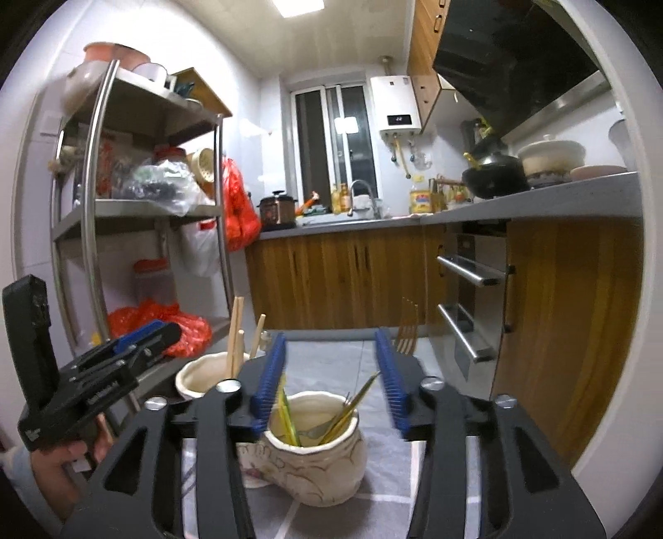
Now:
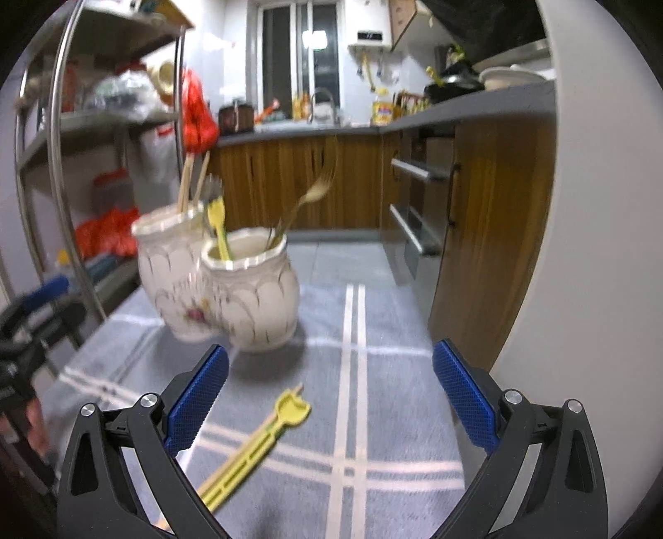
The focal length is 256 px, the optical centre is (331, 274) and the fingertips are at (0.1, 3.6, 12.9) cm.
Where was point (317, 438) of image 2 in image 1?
out of view
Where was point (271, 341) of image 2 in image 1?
[336, 501]
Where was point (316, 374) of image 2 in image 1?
[384, 534]
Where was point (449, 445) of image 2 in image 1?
out of view
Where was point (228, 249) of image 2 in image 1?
[291, 419]
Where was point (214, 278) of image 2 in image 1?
[280, 456]
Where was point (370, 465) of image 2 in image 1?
out of view
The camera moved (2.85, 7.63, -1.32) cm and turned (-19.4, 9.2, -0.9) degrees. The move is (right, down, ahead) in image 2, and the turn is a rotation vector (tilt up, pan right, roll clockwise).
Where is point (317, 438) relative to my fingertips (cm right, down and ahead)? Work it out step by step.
Same point in image 1: out of view, so can't triangulate
Depth by eye ≈ 15.8 cm
Right of the camera ≈ -1.0 cm
Down from the camera ≈ 11.9 cm
From the fingertips = (right, down, depth) - fingertips = (-1.0, 11.9, 15.8) - (0.1, 3.6, 12.9) = (-1.1, 8.3, 2.9) cm
Is that point where the fingertips would close? no
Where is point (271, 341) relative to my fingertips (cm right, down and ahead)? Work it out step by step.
Same point in image 1: (336, 501)
Lens distortion: too large to triangulate
Depth by eye ≈ 23.4 cm
Right of the camera ≈ -5.8 cm
Down from the camera ≈ 6.4 cm
From the fingertips = (right, down, depth) - fingertips = (-5.8, 6.4, 23.4) - (0.1, 3.6, 12.9) = (-5.9, 2.8, 10.5) cm
Is that point where the fingertips would close? no
